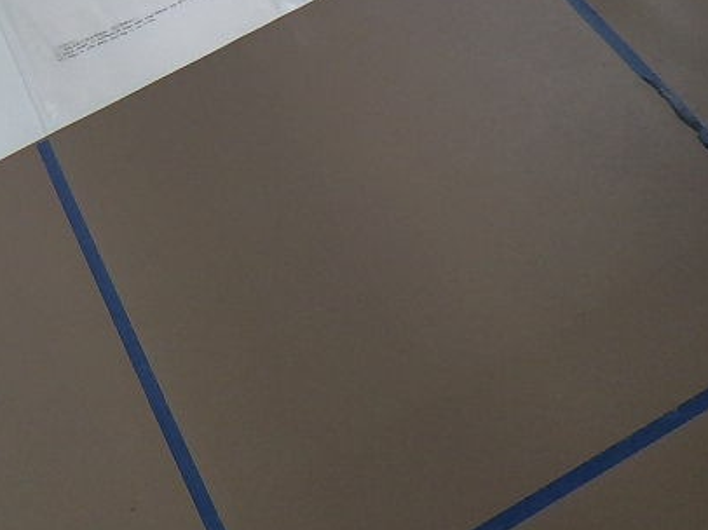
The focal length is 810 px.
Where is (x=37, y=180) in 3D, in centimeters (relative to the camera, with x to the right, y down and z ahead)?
(-23.4, -6.3, 59.2)

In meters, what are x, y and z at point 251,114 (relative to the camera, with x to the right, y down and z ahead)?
(-0.076, -0.112, 0.598)

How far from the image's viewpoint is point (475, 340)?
1.675ft

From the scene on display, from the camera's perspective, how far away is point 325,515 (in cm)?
47.6

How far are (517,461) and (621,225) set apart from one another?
170 mm

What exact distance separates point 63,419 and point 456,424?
24.8 cm

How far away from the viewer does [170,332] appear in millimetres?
532

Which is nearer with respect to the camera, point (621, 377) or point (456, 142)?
point (621, 377)

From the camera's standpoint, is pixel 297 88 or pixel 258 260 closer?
pixel 258 260

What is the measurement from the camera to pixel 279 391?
0.509 metres

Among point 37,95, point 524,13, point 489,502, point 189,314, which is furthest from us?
point 37,95

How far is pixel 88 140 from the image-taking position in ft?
1.977

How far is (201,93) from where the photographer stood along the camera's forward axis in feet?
2.005

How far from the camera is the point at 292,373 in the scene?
1.682 feet

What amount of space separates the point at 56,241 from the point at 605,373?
1.243 ft

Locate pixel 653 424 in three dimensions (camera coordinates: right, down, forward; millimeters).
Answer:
(174, 93, 480)

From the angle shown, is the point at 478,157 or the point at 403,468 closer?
the point at 403,468

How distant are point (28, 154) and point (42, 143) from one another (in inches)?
0.51

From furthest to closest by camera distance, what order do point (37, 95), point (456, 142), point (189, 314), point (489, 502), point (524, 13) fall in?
1. point (37, 95)
2. point (524, 13)
3. point (456, 142)
4. point (189, 314)
5. point (489, 502)

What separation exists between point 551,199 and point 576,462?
0.569 feet

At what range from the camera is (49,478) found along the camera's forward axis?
49.9 cm

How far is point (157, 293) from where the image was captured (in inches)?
21.44

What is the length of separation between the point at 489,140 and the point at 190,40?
34.2 centimetres
